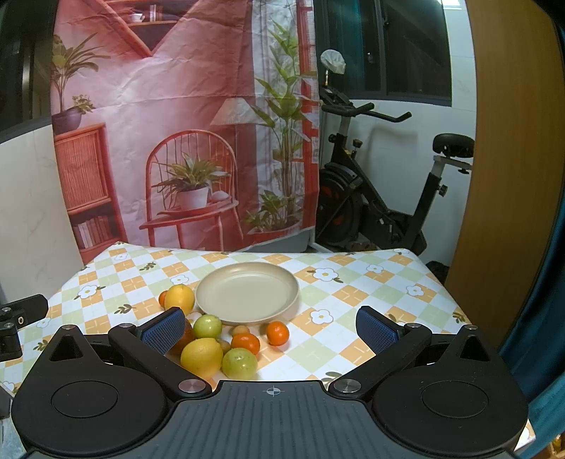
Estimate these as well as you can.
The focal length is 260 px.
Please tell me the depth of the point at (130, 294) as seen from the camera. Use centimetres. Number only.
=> 51.4
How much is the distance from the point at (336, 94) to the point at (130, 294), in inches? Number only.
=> 56.0
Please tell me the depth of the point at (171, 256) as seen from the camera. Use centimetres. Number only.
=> 66.7
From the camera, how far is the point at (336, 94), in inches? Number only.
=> 51.0
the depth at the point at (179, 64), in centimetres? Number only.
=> 80.3
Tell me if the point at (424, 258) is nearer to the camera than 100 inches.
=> yep
